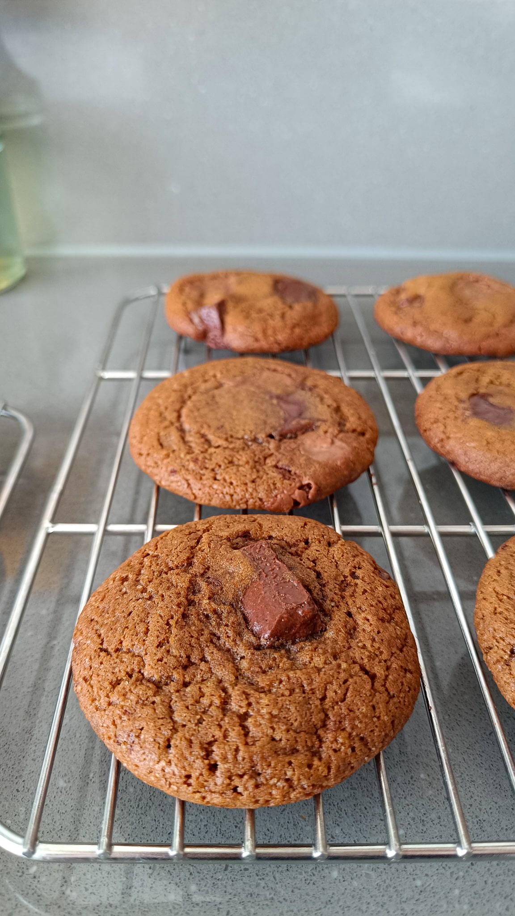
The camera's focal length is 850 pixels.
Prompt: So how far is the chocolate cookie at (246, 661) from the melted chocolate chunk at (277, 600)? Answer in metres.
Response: 0.016 m

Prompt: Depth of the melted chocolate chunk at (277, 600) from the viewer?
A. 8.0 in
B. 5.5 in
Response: A

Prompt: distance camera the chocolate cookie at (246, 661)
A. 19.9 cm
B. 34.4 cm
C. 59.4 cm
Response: A

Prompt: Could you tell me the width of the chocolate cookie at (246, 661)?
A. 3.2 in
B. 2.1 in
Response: A

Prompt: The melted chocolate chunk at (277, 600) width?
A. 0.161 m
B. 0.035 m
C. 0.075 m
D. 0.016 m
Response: D

